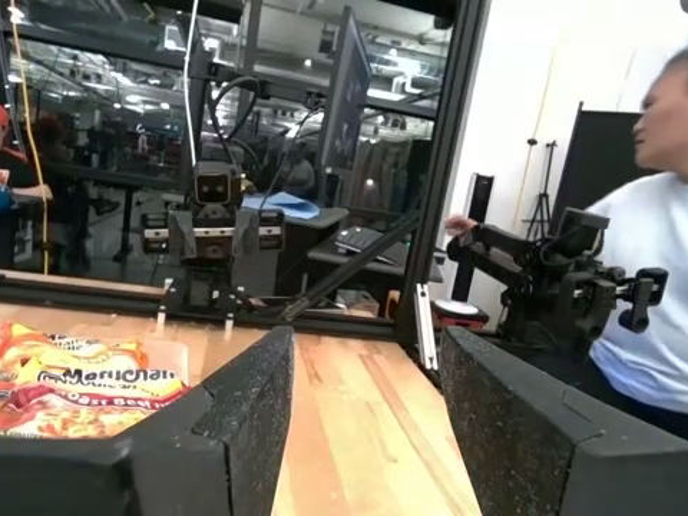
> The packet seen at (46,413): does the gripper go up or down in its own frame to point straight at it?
down
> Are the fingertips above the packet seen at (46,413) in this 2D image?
yes
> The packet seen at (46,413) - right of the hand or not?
no
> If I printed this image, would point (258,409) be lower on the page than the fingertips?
yes
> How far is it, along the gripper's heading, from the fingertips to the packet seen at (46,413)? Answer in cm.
roughly 17.1cm
